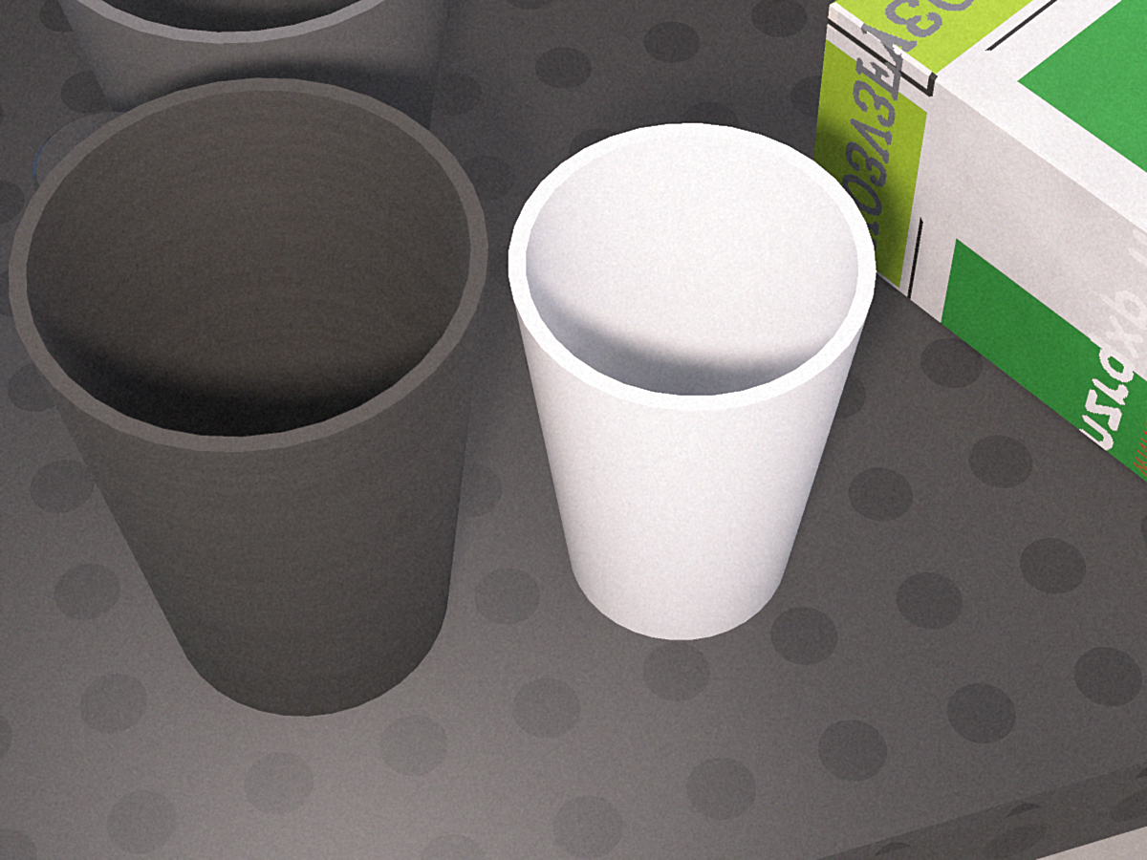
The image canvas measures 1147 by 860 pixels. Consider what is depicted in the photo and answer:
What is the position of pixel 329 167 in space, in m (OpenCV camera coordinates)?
(-0.045, -0.048, 0.465)

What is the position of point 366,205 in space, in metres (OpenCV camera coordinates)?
(-0.039, -0.042, 0.468)

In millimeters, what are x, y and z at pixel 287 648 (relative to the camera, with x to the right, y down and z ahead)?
(-54, 41, 477)

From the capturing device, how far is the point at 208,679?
0.508m

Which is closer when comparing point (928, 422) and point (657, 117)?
point (928, 422)

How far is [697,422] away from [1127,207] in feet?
0.359

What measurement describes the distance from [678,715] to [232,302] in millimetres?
121

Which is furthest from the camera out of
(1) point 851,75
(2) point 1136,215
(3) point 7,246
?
(3) point 7,246

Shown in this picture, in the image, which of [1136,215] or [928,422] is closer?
[1136,215]

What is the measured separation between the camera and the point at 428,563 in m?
0.478

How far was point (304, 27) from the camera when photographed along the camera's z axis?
19.52 inches

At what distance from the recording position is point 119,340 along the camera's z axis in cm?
47.4

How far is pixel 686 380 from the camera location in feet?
1.703

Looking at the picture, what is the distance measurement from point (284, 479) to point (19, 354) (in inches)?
6.39

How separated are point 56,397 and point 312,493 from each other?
4.5cm

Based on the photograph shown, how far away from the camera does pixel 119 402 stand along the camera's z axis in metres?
0.479

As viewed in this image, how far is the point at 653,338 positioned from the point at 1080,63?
0.339 feet

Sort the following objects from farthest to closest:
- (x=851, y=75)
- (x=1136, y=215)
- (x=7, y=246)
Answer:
(x=7, y=246), (x=851, y=75), (x=1136, y=215)

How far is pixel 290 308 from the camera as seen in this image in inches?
19.48

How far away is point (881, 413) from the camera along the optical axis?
0.548m

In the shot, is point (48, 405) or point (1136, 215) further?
point (48, 405)

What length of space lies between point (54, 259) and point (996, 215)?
19.5cm

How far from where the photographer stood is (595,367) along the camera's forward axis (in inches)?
19.89
